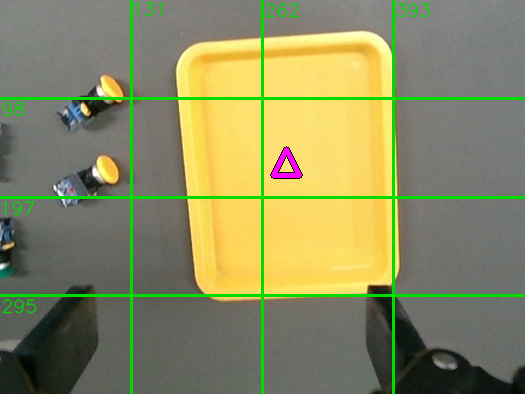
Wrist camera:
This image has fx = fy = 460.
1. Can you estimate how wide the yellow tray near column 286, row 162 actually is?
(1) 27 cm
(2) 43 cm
1
